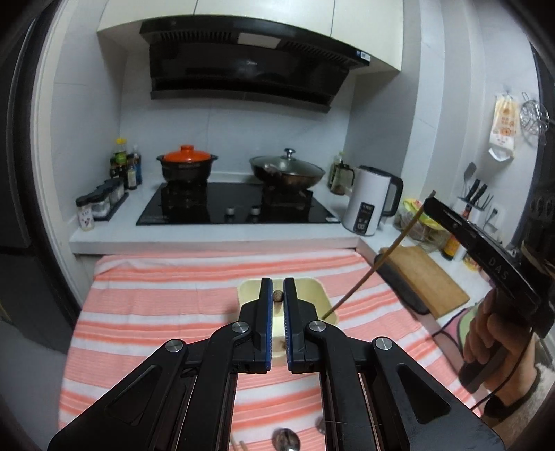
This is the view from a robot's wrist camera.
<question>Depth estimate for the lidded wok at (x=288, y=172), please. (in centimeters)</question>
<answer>76.4</answer>
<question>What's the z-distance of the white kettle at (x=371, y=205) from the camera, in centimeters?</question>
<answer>70.4</answer>
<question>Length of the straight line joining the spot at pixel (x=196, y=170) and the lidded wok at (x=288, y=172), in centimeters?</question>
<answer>34.2</answer>
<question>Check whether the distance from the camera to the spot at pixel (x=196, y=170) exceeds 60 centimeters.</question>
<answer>Yep.</answer>
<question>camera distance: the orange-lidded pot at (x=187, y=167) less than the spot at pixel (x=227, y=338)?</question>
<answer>Nope.</answer>
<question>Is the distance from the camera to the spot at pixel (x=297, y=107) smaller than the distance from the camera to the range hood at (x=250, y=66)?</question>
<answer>Nope.</answer>
